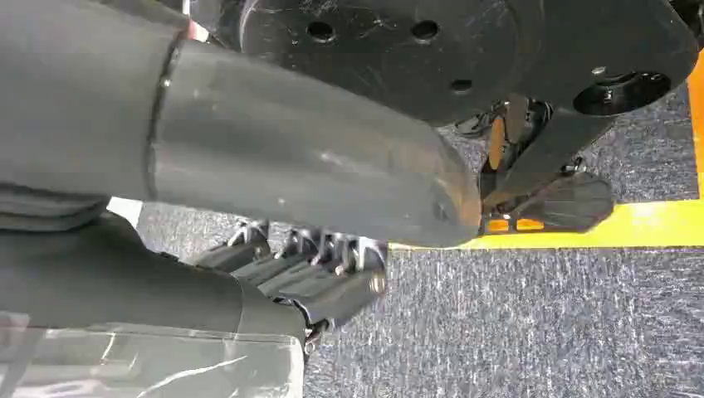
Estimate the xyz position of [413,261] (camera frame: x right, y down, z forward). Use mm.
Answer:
(112, 111, 666)

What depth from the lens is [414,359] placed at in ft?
2.040

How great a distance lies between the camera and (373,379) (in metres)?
0.652

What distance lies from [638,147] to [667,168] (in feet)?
0.149

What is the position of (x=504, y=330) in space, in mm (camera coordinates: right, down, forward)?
(238, 202, 560)

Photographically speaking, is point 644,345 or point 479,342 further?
point 479,342

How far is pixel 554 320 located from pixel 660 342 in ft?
0.392

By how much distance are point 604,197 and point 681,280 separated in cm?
13.7

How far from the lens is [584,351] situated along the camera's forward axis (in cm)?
49.9

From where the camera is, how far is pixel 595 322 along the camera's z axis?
497 millimetres

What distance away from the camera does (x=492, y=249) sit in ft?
1.970

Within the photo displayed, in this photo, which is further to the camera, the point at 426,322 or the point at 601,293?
the point at 426,322

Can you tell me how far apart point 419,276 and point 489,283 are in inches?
4.77

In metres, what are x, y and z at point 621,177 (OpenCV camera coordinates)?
(0.401, -0.037, 0.530)

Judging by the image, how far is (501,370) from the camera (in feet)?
1.802

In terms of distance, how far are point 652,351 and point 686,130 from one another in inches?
12.17

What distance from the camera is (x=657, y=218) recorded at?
50.0cm

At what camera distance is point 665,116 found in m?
0.515

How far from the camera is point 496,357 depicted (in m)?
0.557

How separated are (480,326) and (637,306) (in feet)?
0.695

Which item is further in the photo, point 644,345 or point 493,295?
point 493,295
